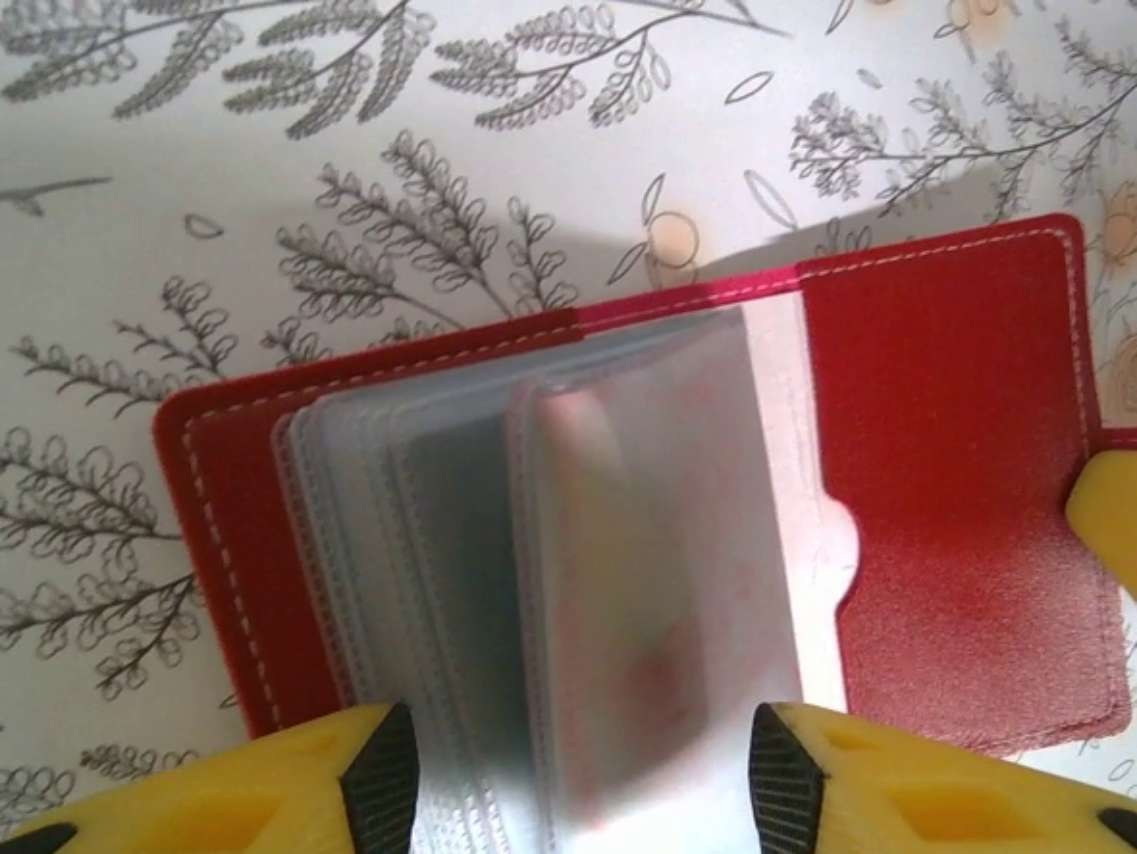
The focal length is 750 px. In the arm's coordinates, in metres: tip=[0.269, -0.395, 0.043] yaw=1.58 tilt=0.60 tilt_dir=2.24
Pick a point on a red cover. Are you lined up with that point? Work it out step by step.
Red cover: at (954, 376)
Where the gripper would land, going straight down: (563, 722)
Error right in the image ≈ 0.081 m
Error up in the image ≈ 0.045 m
Image right, in the arm's axes = (cos(yaw), sin(yaw)) = (cos(1.58), sin(1.58)) = (-0.009, 1.000)
Image up, in the arm's axes = (-sin(yaw), cos(yaw)) = (-1.000, -0.009)
Move = error right × image right + error up × image up = 0.081 × (-0.009, 1.000) + 0.045 × (-1.000, -0.009) = (-0.046, 0.081) m
Target = tip + move = (0.269, -0.395) + (-0.046, 0.081) = (0.223, -0.314) m
Distance to move = √((-0.046)² + 0.081²) = 0.093 m
Lined up (within 0.02 m)? 0.093 ≥ 0.02, so no
